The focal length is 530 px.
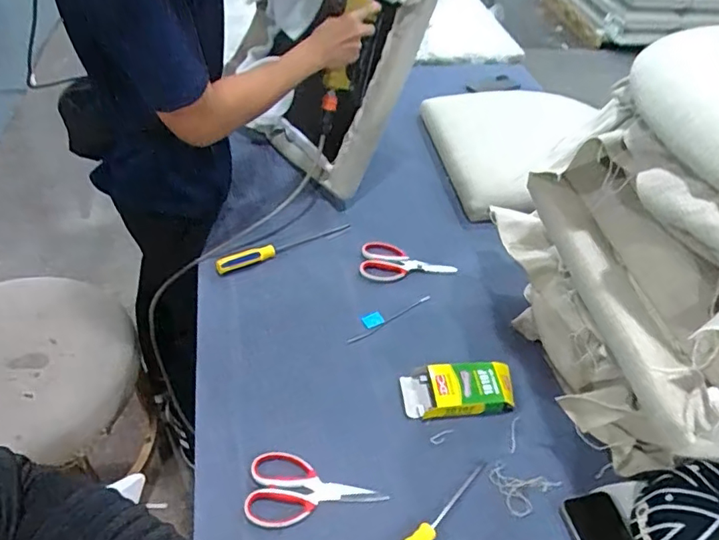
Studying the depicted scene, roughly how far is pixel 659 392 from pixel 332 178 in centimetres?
75.8

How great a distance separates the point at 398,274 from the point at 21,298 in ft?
2.60

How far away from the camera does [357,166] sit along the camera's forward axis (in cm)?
111.8

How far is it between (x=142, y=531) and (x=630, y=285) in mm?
621

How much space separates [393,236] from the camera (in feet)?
3.67

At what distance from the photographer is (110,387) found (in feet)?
3.55

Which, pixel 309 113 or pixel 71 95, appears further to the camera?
pixel 309 113

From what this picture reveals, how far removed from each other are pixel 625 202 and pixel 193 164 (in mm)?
710

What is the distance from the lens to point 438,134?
1310 mm

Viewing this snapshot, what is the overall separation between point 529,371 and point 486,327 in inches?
4.16

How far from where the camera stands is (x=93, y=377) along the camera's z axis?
42.78 inches

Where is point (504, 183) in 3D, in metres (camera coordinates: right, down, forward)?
(0.311, -0.186, 1.146)

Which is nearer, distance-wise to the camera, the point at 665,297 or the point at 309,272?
the point at 665,297

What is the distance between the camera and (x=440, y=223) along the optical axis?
1149mm

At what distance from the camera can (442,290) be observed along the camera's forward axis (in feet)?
3.33

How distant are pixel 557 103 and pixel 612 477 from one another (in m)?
0.90

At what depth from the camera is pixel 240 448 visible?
0.82 metres

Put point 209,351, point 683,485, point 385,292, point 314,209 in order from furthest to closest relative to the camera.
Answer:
point 314,209
point 385,292
point 209,351
point 683,485

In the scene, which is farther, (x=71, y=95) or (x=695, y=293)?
(x=71, y=95)

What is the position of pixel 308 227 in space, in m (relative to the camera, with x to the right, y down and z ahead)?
(-0.107, -0.089, 1.116)

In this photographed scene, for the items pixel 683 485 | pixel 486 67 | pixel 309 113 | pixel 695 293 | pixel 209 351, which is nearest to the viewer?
pixel 695 293

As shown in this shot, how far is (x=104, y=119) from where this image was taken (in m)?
0.91

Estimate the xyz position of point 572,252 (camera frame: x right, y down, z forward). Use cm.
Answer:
(28.0, -2.3, 70.0)
